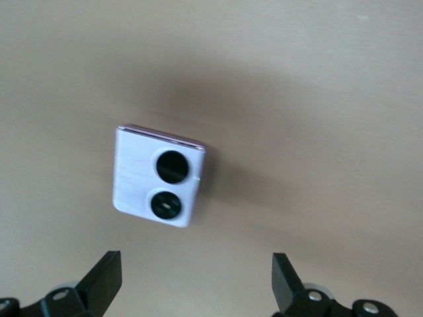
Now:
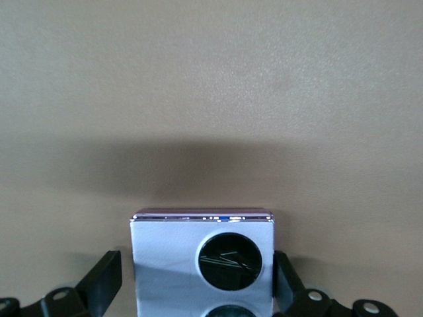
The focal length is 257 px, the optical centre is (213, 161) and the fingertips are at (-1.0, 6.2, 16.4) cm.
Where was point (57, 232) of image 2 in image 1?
[68, 126]
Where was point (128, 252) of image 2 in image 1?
[113, 149]
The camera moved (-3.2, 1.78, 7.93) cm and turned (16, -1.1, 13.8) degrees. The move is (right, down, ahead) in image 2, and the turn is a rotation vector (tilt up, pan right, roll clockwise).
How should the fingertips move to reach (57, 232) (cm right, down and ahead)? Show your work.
Match in image 1: (68, 126)
Lens distortion: small
With the camera's turn undone = (68, 126) rotated by (-16, 1.1, -13.8) degrees = (76, 233)
Shift in x = 76 − 57 = 19 px
Pixels from centre = 76 − 213 = -137 px
Depth = (focal length × move right − pixels from centre × move ahead) / shift = (257 × (-3.2) − (-137) × 7.93) / 19 = (-822.4 − (-1086.41)) / 19 = 264.01 / 19 = 13.9 cm
Right of the camera = (x − centre x) × depth / focal length = (57 − 213) × 13.9 / 257 = -8.4 cm
Down from the camera = (y − centre y) × depth / focal length = (232 − 161) × 13.9 / 257 = 3.8 cm
Offset = (right, down, depth) − fingertips = (-8.4, 3.8, 13.9) − (-1.0, 6.2, 16.4) = (-7.4, -2.4, -2.5) cm
Is that point where the fingertips would close? no
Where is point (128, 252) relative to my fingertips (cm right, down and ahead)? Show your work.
Match in image 1: (113, 149)
Lens distortion: small, but the point shifts too little to triangulate reliably
Depth by eye ≈ 14.6 cm
Right of the camera = (x − centre x) × depth / focal length = (128 − 213) × 14.6 / 257 = -4.8 cm
Down from the camera = (y − centre y) × depth / focal length = (252 − 161) × 14.6 / 257 = 5.2 cm
Offset = (right, down, depth) − fingertips = (-4.8, 5.2, 14.6) − (-1.0, 6.2, 16.4) = (-3.8, -1.0, -1.8) cm
Is that point where the fingertips would close? maybe
